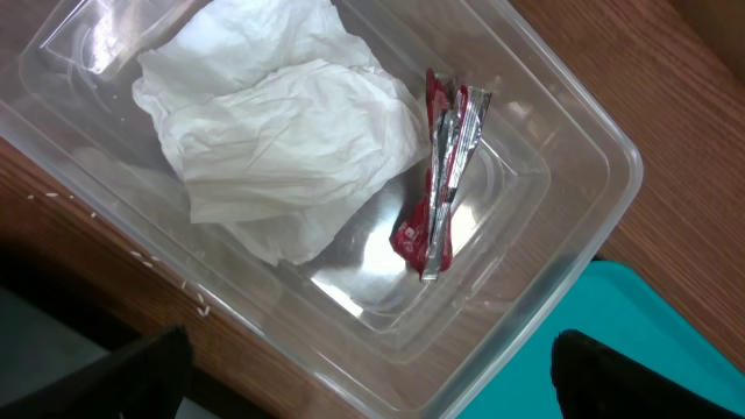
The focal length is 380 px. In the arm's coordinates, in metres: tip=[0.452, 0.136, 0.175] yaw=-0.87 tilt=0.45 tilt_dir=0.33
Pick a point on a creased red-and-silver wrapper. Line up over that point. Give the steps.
Creased red-and-silver wrapper: pixel (456, 100)
Spot straight below the gripper: (331, 248)
Offset right in the picture: about 0.060 m
Offset up in the picture: about 0.088 m
Picture right, in the arm's axes = (cos(yaw), sin(yaw)) = (cos(-0.87), sin(-0.87)) = (0.645, -0.764)
Picture up, in the arm's axes = (-sin(yaw), cos(yaw)) = (0.764, 0.645)
Move = offset right * picture right + offset up * picture up = 0.060 * (0.645, -0.764) + 0.088 * (0.764, 0.645) = (0.106, 0.011) m
Goal = tip + move = (0.452, 0.136) + (0.106, 0.011) = (0.558, 0.147) m
Length of the move = sqrt(0.106^2 + 0.011^2) = 0.107 m
Lined up to begin with (within 0.02 m)? 0.107 >= 0.02, so no
